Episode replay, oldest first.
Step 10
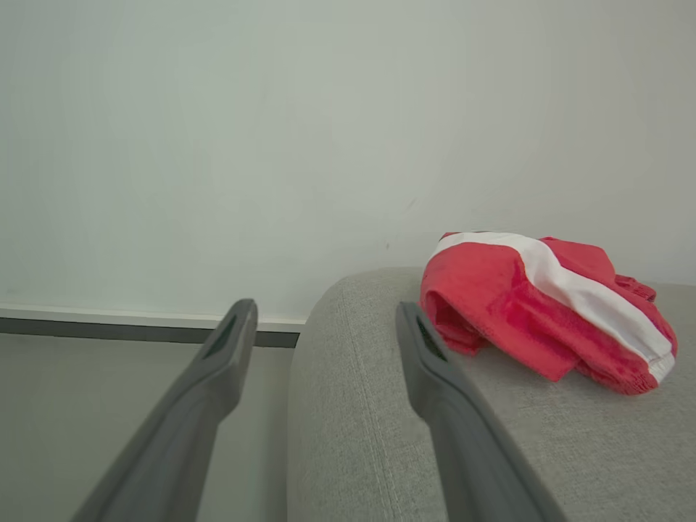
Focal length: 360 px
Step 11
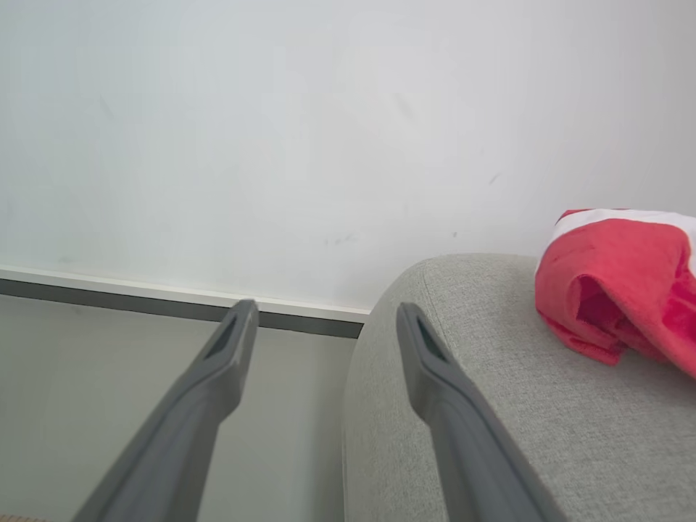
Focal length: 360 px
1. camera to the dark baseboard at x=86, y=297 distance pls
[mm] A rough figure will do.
652 millimeters
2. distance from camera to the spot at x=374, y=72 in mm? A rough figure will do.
491 millimeters
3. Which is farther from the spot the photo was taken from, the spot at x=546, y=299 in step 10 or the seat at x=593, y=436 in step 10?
the spot at x=546, y=299 in step 10
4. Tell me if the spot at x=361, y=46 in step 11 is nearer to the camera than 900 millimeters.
yep
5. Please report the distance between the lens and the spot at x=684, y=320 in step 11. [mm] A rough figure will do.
194 millimeters
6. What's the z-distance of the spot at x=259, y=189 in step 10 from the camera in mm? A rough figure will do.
589 millimeters
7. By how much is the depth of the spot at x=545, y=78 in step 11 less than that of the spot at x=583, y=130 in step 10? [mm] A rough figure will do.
114 millimeters
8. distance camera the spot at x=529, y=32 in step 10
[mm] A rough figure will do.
534 millimeters
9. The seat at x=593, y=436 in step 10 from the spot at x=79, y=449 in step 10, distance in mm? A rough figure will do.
631 millimeters
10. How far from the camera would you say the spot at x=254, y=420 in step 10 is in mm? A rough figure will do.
579 millimeters
